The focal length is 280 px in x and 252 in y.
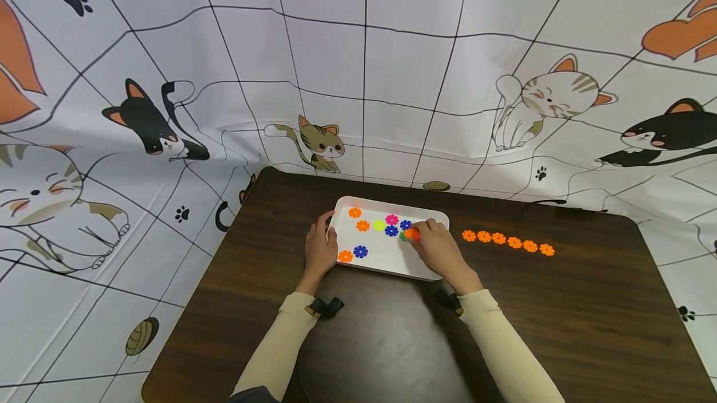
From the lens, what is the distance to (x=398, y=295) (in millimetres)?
578

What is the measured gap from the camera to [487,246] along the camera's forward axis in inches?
25.58

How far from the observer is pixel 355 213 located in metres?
0.692

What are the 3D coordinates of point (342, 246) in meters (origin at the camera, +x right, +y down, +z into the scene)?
(-0.037, 0.116, 0.637)

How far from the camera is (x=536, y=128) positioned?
49.4 cm

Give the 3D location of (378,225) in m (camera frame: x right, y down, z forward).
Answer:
(0.049, 0.065, 0.675)

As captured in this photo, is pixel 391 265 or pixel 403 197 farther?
pixel 403 197

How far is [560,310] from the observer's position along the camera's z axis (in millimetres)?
555

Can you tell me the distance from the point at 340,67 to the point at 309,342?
53.8 centimetres

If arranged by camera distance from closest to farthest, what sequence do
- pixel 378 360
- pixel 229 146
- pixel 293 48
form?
pixel 293 48
pixel 378 360
pixel 229 146

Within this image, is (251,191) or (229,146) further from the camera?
(251,191)

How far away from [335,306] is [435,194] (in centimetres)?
40.7

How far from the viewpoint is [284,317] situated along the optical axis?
0.459m

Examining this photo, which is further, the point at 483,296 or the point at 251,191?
the point at 251,191

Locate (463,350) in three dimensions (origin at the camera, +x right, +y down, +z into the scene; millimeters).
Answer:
(199, 315, 522)

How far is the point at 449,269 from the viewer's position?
0.483m

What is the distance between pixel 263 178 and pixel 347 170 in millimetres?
255

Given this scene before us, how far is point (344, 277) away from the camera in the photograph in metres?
0.593

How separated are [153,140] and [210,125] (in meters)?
0.188

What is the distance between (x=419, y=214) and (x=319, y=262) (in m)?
0.282

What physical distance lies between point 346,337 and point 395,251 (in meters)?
0.220

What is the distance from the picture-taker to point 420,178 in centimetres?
62.8

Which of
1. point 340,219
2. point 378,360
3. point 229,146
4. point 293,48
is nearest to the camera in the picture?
point 293,48
